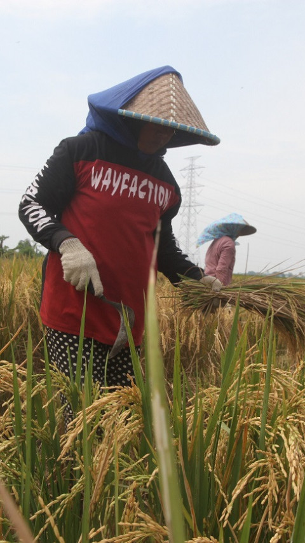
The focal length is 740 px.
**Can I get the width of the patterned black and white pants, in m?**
0.3

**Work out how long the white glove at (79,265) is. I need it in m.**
0.2

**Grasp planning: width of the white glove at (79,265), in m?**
0.1

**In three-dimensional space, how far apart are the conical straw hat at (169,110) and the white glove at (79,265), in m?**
0.6

